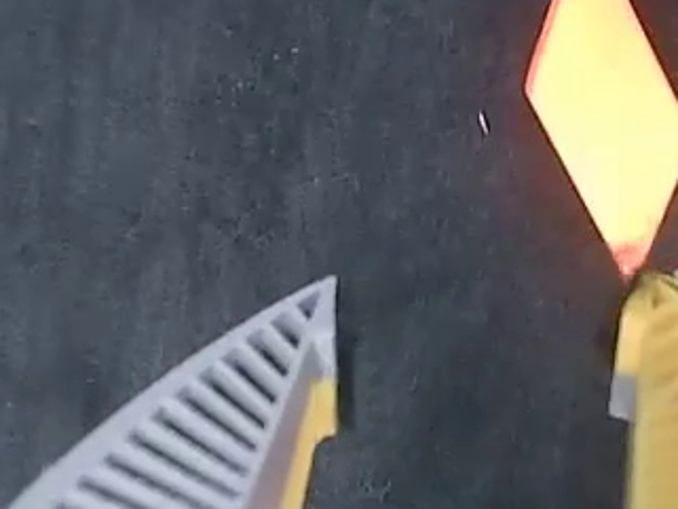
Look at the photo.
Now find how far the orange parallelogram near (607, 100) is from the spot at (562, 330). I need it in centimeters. The distance is about 5 centimeters.
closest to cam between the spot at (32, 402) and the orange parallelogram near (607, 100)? The closer one is the orange parallelogram near (607, 100).
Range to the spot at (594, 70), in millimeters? Looks like 181 millimeters.
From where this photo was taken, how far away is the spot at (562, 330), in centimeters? 21 centimeters or so.
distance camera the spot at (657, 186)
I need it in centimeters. The depth is 19 centimeters.
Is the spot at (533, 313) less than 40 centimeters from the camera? Yes.
